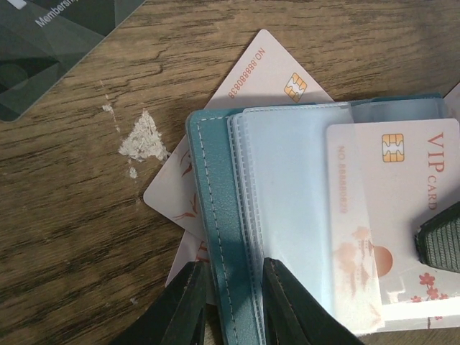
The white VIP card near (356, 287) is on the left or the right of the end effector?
Should be right.

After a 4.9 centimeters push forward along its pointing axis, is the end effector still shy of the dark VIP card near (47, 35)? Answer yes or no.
No

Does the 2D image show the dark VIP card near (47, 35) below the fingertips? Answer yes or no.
No.

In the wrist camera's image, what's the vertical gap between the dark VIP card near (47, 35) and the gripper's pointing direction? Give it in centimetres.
Looks like 7.4 centimeters up.

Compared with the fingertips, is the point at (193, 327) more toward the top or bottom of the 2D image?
The point at (193, 327) is nearer the bottom of the 2D image than the fingertips.

